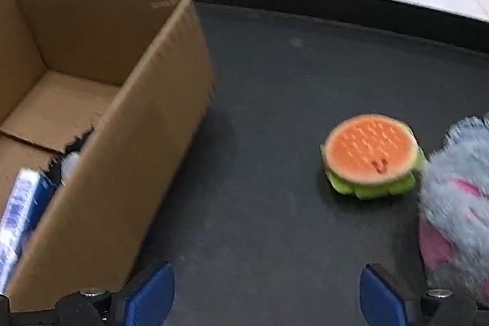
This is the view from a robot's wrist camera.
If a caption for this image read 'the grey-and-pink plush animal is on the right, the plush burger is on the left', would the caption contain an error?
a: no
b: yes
a
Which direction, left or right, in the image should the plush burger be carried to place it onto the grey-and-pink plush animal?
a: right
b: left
a
